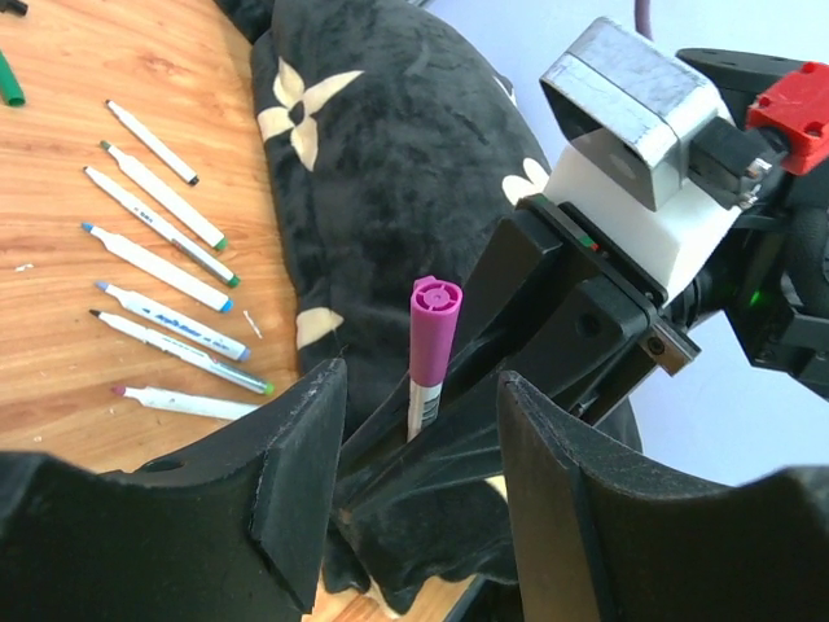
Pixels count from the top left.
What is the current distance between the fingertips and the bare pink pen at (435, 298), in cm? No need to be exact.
approx. 4 cm
